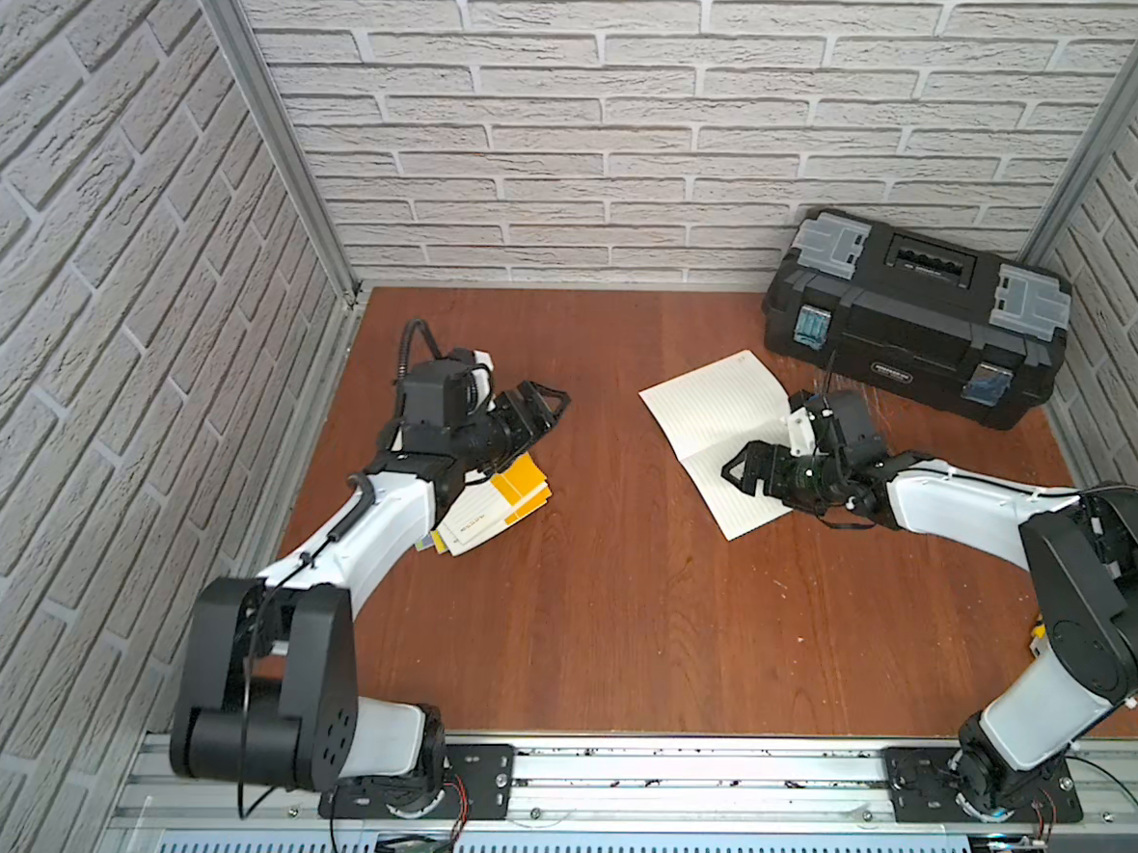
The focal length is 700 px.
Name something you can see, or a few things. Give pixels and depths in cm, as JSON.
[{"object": "black grey toolbox", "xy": [982, 334], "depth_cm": 94.4}]
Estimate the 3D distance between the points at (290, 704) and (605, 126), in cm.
84.2
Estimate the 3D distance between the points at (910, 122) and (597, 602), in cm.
80.9
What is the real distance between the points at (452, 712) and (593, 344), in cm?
57.0
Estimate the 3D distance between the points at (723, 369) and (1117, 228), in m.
0.600
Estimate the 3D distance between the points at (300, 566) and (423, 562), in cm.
45.0
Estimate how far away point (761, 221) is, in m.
1.171
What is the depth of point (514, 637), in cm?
85.6
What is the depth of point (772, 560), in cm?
92.0
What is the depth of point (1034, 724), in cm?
59.6
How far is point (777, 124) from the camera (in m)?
1.034
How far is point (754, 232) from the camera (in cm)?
118.2
